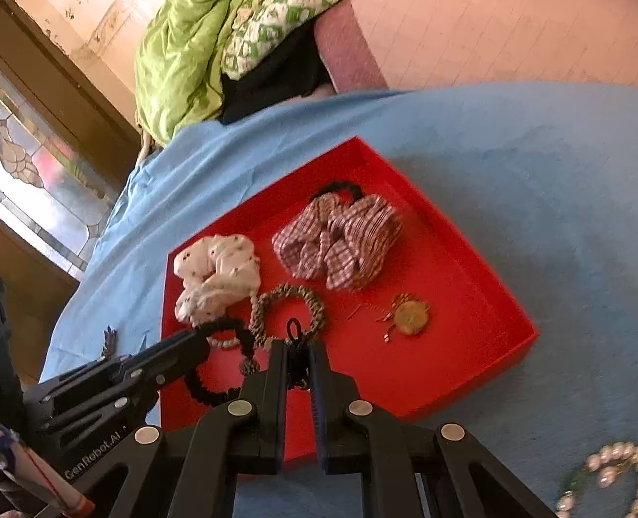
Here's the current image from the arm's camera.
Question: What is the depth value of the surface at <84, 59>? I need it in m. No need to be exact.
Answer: It's roughly 0.68 m from the lens.

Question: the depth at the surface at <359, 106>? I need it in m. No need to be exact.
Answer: It's roughly 0.40 m from the lens.

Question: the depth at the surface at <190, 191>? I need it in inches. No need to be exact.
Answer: Around 17 in.

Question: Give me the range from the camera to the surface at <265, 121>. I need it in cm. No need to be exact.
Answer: 44 cm from the camera.

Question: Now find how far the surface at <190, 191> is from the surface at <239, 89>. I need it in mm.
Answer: Approximately 253 mm.

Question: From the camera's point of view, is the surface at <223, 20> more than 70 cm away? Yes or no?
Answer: No

